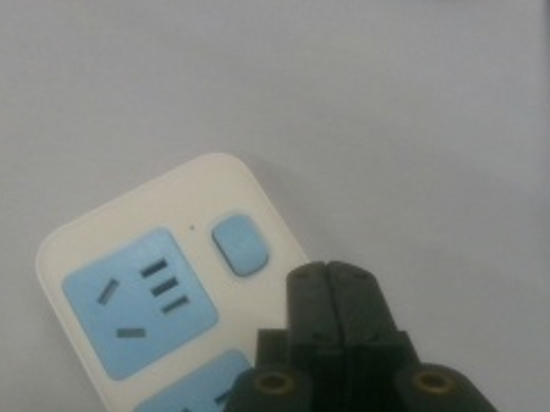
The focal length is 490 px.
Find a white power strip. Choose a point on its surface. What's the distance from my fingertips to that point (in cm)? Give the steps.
Where the fingertips would meet: pixel (322, 298), depth ≈ 11.2 cm
White power strip: pixel (165, 266), depth ≈ 14.1 cm
Forward = object depth - fingertip depth = 14.1 - 11.2 = 2.9 cm
Right of the fingertips ≈ -4.3 cm
Down from the fingertips ≈ -0.7 cm
Straight-line distance = √(forward² + right² + down²) = √(2.9² + (-4.3)² + (-0.7)²) = 5.2 cm
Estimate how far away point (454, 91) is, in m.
0.199
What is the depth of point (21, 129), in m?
0.178
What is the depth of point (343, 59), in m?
0.198
